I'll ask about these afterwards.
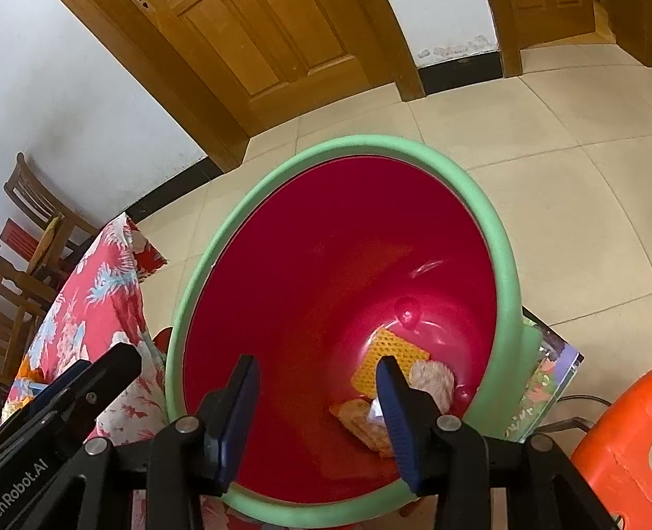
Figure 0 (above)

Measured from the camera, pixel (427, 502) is 46.0 centimeters away.
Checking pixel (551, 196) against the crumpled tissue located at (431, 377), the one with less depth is the crumpled tissue located at (431, 377).
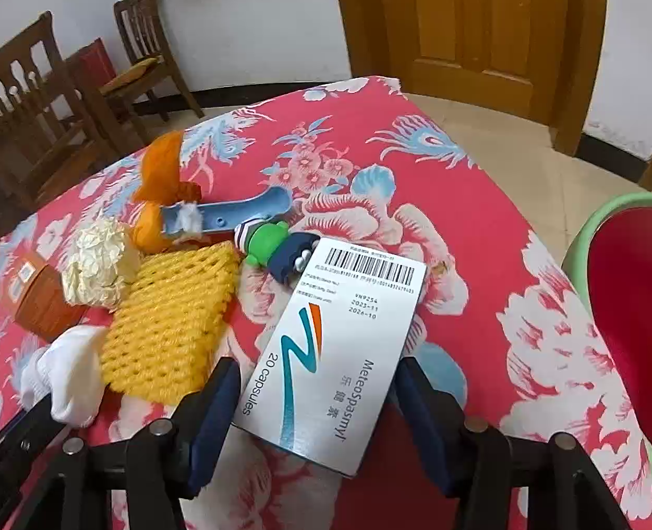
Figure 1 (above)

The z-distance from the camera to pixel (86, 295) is 14.0 centimeters.
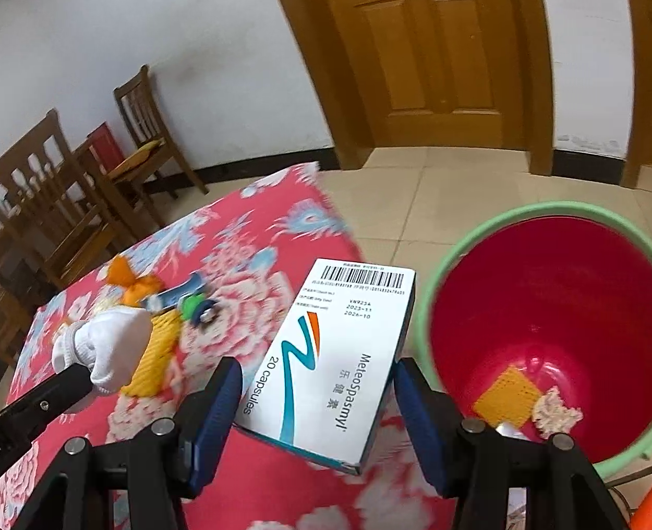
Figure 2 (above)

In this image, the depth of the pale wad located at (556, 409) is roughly 29.5 centimeters.
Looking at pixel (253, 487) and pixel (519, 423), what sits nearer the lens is pixel (253, 487).
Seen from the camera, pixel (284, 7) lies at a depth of 97.7 centimeters.
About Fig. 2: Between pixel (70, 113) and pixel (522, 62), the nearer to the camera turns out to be pixel (522, 62).
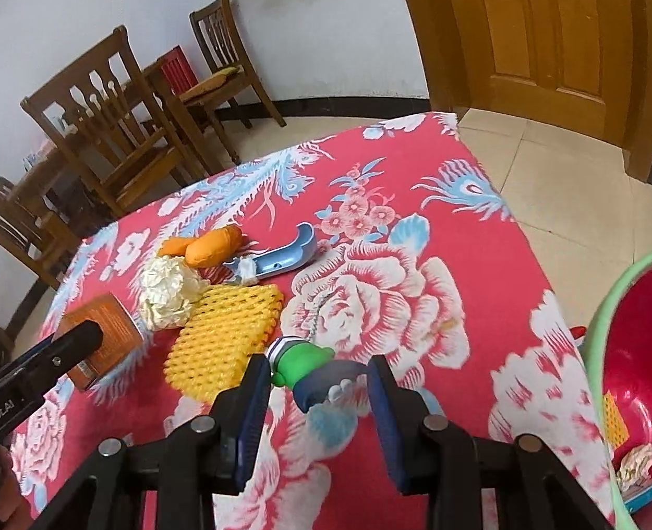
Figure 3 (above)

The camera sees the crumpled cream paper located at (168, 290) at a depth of 19.8 centimeters.
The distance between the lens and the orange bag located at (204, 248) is 21.9 centimeters.
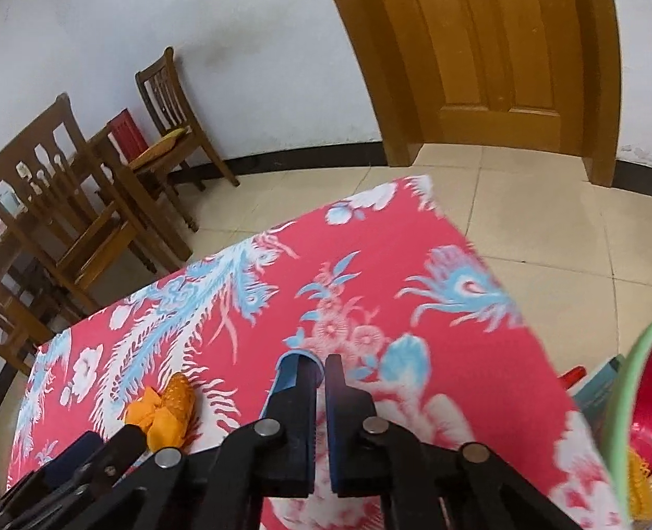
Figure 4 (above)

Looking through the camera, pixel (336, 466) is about 6.6 centimeters away.
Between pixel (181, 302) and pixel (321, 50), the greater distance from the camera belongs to pixel (321, 50).
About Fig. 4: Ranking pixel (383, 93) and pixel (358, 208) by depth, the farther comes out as pixel (383, 93).
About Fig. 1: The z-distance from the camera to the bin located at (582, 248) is 17.3 centimeters.
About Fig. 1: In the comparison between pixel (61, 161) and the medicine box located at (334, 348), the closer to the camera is the medicine box located at (334, 348).
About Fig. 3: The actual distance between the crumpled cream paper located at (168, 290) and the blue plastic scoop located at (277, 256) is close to 8.1 centimeters.
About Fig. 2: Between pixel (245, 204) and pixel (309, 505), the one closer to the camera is pixel (309, 505).
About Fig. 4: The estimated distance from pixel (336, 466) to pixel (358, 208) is 24.7 centimeters.
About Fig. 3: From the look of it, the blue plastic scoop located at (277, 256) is 22.8 centimeters from the camera.
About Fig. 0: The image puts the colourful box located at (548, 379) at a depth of 29.0 centimeters.
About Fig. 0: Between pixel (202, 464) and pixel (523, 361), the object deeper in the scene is pixel (523, 361).
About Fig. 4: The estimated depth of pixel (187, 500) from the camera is 5.7 centimeters.
